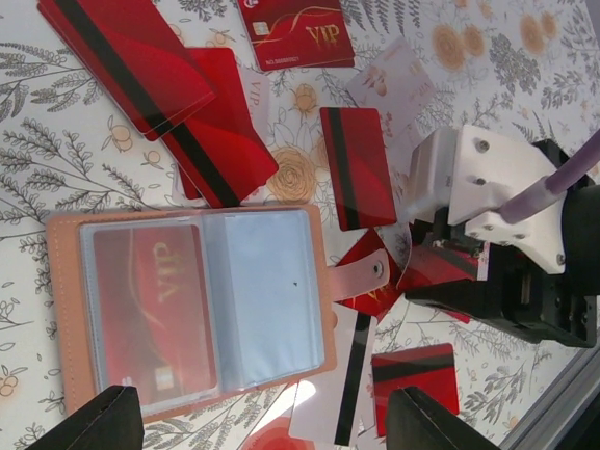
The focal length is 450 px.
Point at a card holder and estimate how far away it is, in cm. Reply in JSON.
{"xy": [196, 291], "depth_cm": 23.4}
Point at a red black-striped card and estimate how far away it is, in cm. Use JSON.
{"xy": [119, 36], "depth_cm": 23.6}
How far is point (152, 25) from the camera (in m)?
0.246
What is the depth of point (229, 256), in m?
0.245
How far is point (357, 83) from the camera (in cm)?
32.3
